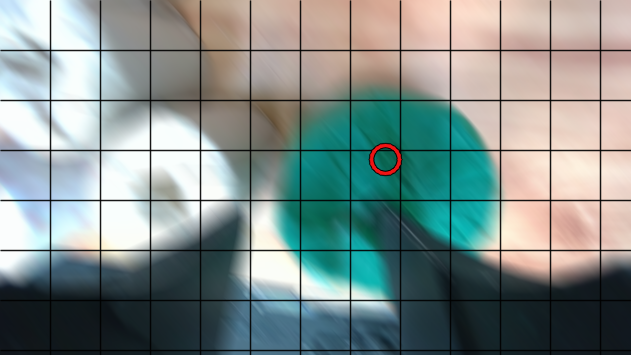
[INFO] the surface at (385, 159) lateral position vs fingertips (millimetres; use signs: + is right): 35
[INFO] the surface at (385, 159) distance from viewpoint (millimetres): 150
